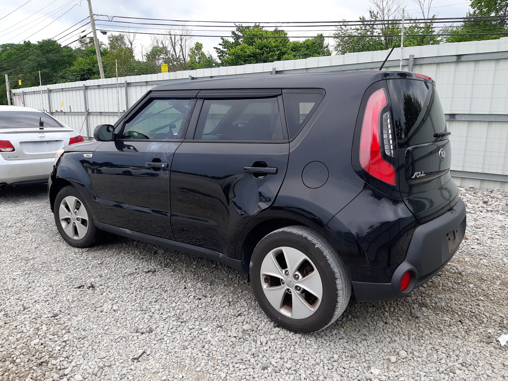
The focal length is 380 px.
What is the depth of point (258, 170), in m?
2.319
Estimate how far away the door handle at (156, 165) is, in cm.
292.9
